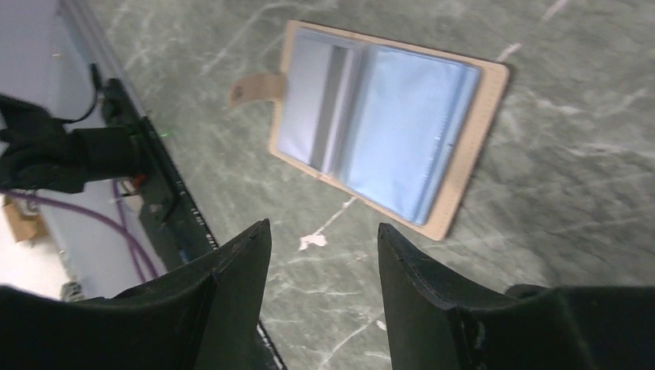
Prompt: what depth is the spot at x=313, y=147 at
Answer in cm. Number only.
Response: 25.5

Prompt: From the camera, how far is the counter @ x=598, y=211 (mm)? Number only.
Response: 162

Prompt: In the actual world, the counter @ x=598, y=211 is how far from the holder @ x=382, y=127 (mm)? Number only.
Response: 120

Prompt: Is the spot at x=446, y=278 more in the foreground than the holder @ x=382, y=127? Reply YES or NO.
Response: YES.

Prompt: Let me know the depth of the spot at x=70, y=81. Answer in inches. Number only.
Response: 22.4

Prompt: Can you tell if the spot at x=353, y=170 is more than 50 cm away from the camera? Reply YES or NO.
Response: NO.

